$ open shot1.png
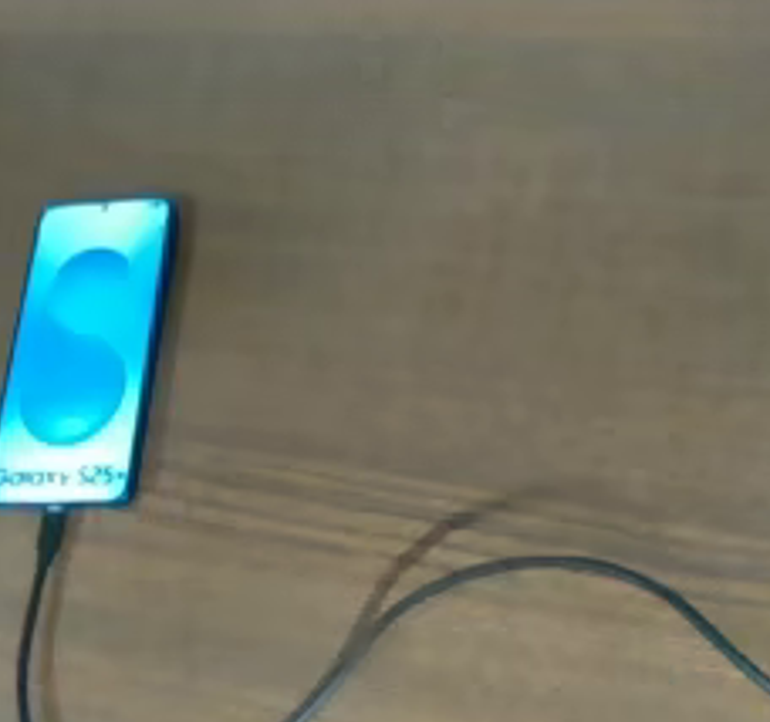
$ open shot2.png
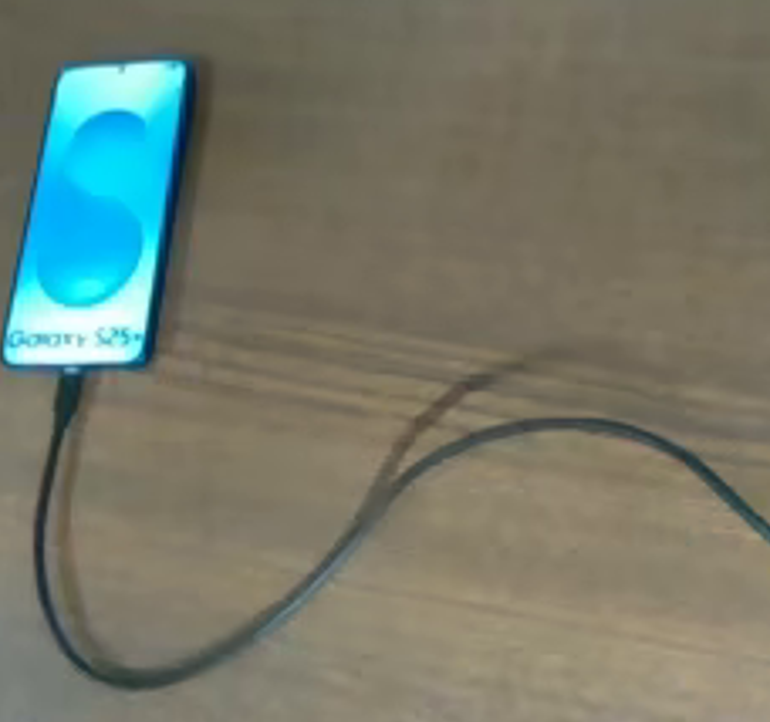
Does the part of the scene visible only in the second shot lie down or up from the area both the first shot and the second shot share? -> down
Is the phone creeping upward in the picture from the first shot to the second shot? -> yes
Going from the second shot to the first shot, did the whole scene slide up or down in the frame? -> down
